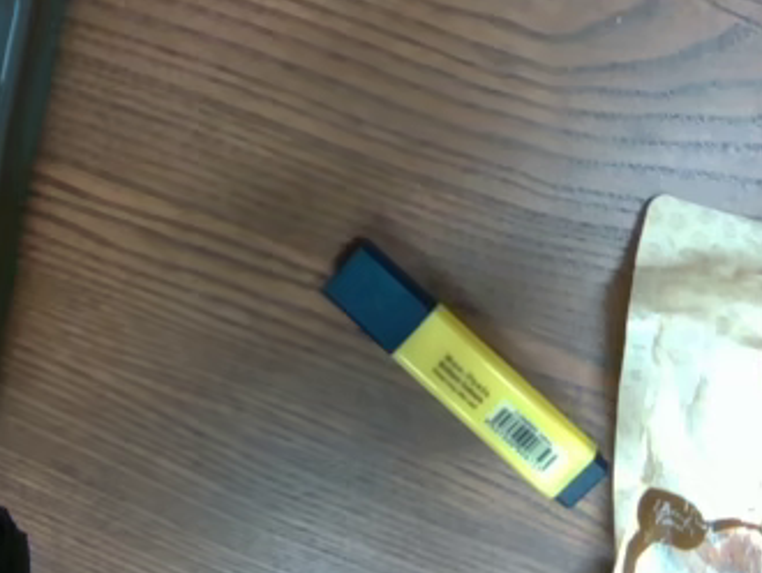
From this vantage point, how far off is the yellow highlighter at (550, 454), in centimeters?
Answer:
Approx. 25.5 centimeters
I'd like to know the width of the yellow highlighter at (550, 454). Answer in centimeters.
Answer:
Approx. 2.4 centimeters
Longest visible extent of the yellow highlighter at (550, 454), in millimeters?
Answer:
Approx. 114 millimeters
